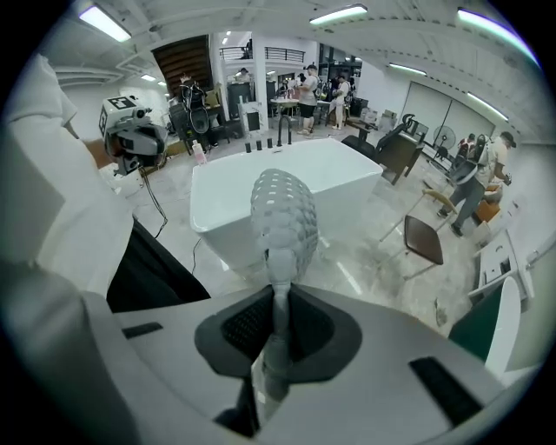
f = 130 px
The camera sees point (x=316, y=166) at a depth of 1.142 m.
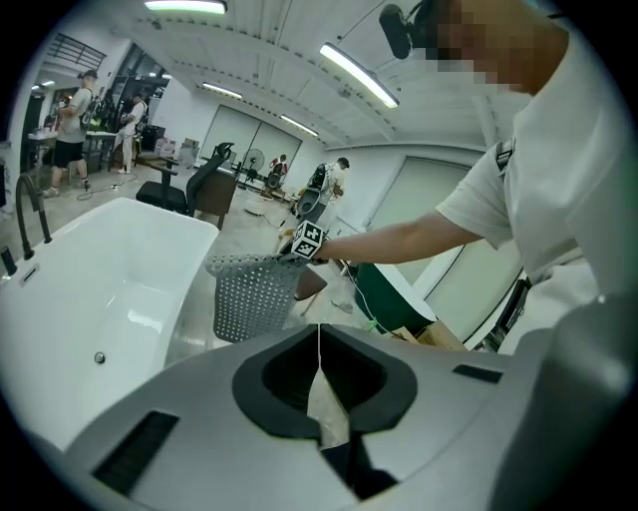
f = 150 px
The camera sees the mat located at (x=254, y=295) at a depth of 0.504 m.
